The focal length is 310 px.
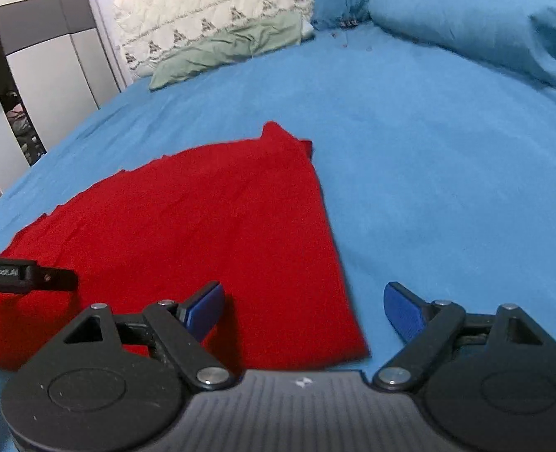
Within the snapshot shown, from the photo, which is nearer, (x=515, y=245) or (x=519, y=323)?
(x=519, y=323)

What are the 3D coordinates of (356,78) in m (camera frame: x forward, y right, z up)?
(0.408, 0.113, 0.218)

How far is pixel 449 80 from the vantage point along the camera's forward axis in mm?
299

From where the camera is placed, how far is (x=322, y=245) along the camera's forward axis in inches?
6.15

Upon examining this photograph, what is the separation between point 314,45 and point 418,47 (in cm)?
41.4

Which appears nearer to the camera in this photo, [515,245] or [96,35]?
[515,245]

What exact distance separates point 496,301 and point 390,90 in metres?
0.30

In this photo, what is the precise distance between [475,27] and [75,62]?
1648 mm

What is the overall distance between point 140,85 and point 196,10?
0.46 metres

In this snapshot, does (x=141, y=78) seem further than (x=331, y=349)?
Yes

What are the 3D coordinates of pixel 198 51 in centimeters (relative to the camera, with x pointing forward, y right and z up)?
(97.1, -30.3, 63.3)

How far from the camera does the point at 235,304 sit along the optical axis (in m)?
0.14

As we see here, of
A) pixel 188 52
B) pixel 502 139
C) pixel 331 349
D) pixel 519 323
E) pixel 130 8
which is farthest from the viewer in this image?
pixel 130 8

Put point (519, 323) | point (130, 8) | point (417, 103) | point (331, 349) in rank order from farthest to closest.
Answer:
point (130, 8)
point (417, 103)
point (331, 349)
point (519, 323)

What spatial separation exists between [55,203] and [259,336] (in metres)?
0.45

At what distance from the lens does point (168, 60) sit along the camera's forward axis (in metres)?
1.01

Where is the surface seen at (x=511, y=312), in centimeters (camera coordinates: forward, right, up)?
(7.1, 7.1, -2.7)

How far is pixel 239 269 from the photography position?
0.16m

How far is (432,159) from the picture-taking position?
0.20 metres

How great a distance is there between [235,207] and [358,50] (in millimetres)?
595

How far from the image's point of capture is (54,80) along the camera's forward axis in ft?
3.30

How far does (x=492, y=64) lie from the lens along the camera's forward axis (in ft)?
1.00

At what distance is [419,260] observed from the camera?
13.9 centimetres
